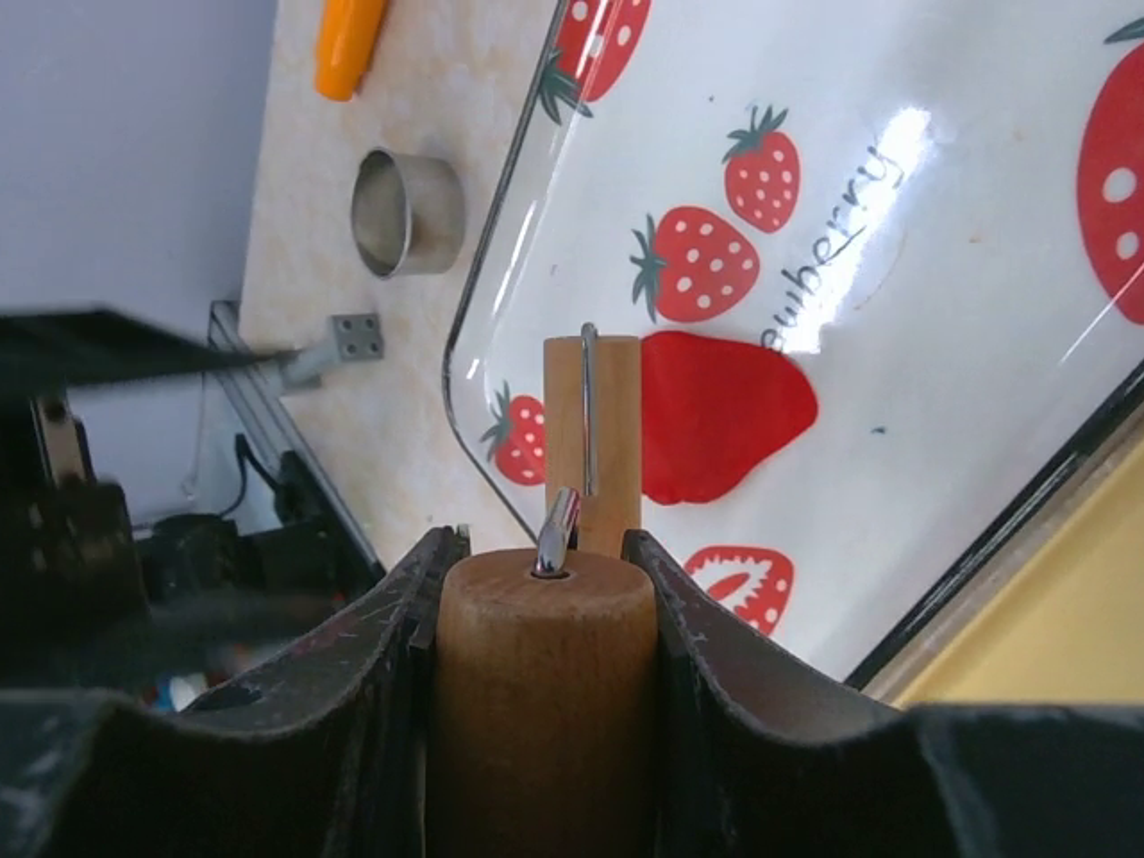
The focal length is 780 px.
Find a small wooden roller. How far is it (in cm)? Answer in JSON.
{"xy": [542, 715], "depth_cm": 8.3}
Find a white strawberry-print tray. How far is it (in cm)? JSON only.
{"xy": [953, 197], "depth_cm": 23.0}
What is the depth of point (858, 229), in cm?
25.5
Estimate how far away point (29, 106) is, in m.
0.569
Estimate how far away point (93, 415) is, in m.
0.763
